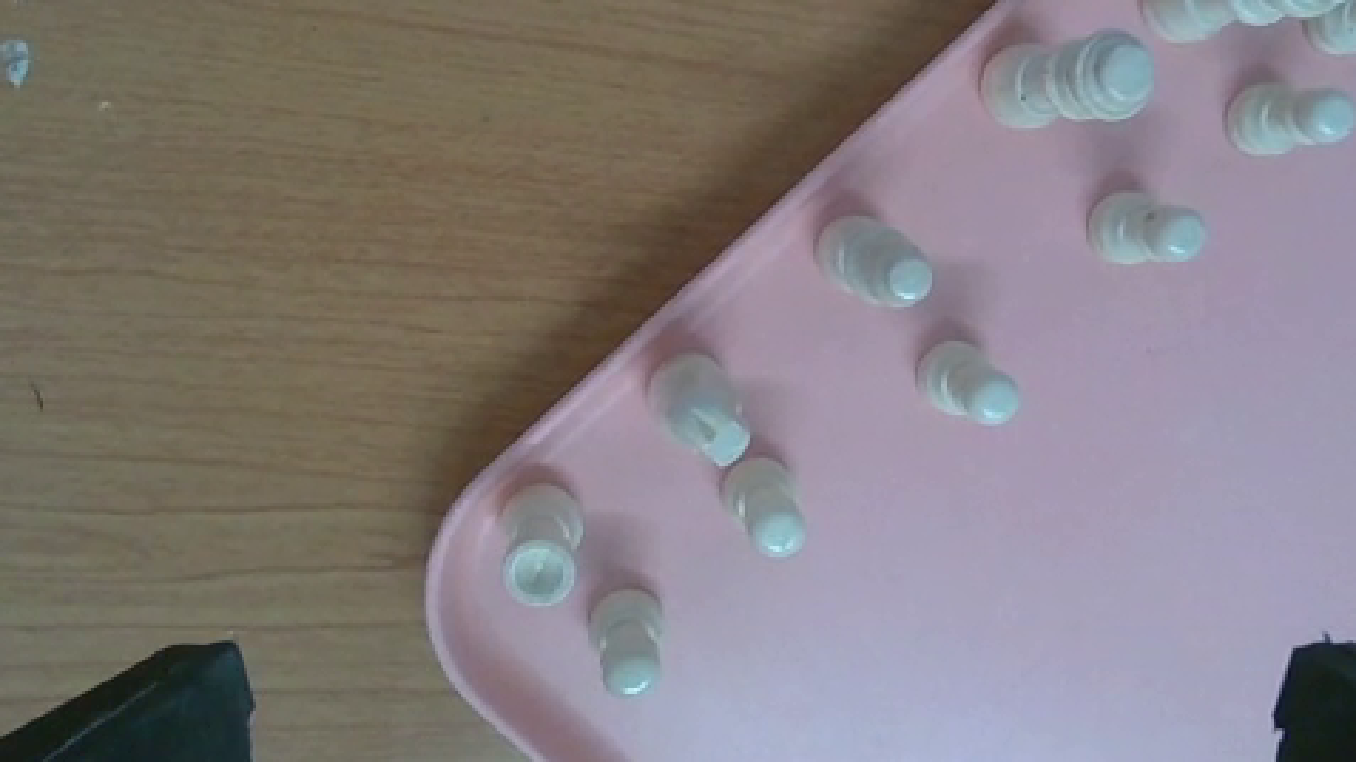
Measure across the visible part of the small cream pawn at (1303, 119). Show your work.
Real size ≈ 2.7 cm
Endpoints: (1226, 119), (1354, 119)
Size in the image = 1354 − 1226 = 128 px
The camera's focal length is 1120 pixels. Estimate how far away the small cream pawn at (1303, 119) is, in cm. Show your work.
Depth = focal length × real size / size in the image = 1120 × 2.7 / 128 = 23.6 cm
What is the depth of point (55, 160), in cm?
21.0
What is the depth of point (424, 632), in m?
0.23
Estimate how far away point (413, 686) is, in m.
0.24
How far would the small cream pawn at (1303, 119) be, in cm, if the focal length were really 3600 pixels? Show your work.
Depth = focal length × real size / size in the image = 3600 × 2.7 / 128 = 75.9 cm
